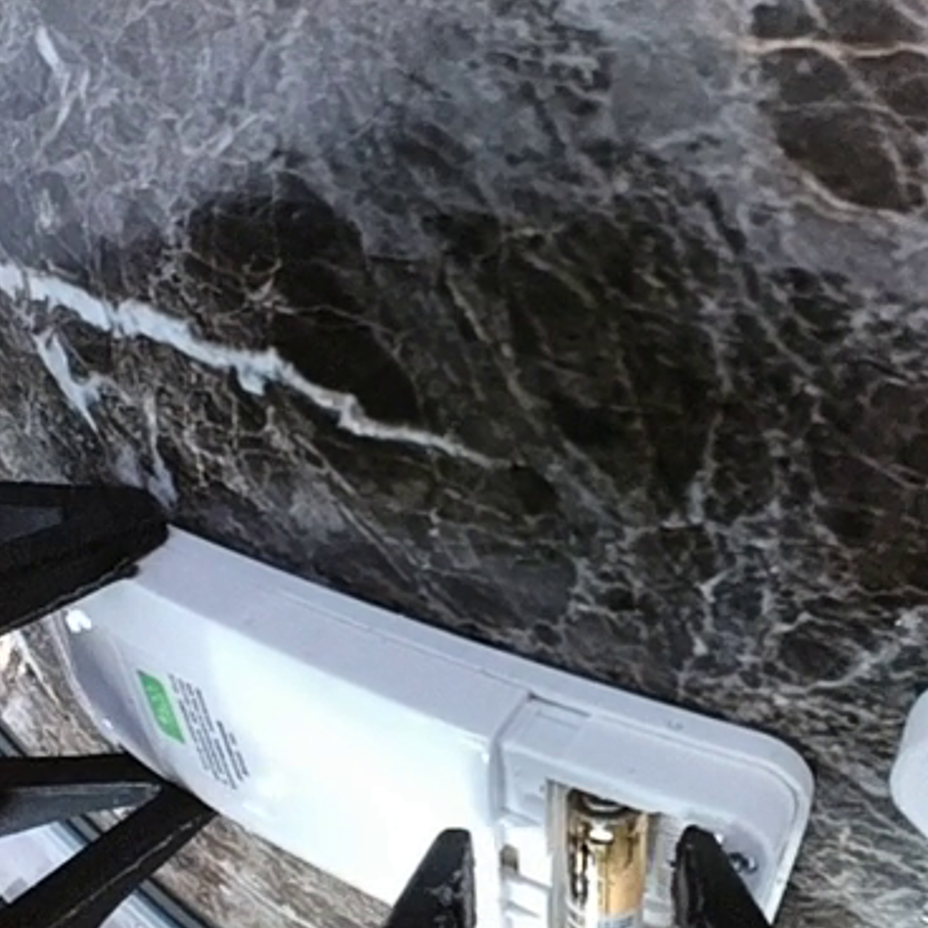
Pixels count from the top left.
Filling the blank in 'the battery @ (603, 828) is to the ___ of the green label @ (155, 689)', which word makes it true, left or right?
right
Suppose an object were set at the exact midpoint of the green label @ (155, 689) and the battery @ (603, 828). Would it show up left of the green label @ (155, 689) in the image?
no
